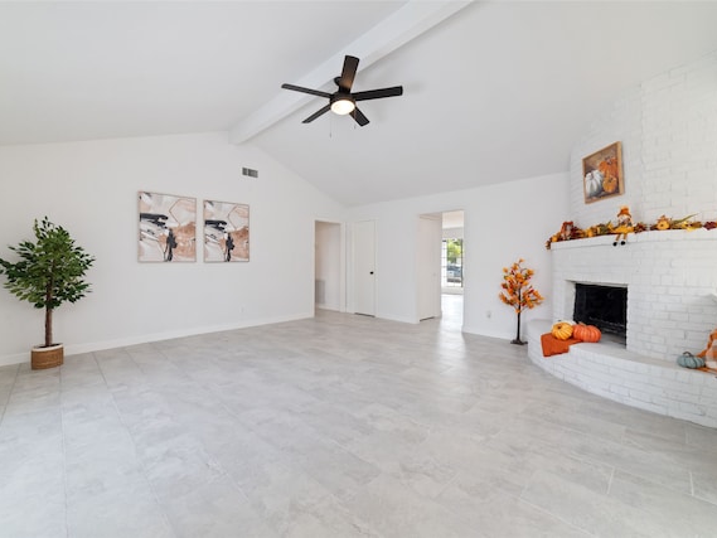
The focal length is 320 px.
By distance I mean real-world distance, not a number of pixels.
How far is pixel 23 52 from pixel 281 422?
3.33m

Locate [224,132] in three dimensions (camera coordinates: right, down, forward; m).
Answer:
(-2.34, -2.39, 5.56)

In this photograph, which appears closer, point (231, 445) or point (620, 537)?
point (620, 537)

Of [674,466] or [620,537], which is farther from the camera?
[674,466]

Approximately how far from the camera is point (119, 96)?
331 centimetres

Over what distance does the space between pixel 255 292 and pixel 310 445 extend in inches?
171

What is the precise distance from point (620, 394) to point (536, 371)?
0.82 meters

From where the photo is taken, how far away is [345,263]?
7676 mm

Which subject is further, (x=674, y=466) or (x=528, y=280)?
(x=528, y=280)

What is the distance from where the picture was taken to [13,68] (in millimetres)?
2450

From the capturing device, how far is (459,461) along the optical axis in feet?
6.36

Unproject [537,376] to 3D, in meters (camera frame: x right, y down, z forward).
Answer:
(1.91, 1.14, 3.38)

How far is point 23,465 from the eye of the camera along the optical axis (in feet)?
6.32

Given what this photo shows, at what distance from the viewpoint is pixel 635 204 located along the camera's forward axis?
3.10 m

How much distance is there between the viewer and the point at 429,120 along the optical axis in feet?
13.7

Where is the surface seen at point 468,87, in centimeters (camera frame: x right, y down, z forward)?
(122, -202, 352)

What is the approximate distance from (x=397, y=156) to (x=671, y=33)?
10.4ft

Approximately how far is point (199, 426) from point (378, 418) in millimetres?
1352

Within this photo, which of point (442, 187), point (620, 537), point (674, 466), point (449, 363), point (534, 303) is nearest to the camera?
point (620, 537)

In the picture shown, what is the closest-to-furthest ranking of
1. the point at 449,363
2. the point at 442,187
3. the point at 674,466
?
the point at 674,466 < the point at 449,363 < the point at 442,187

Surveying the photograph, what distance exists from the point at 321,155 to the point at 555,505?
5467 mm

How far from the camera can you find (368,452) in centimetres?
203

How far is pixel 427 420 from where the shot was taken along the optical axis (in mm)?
2452
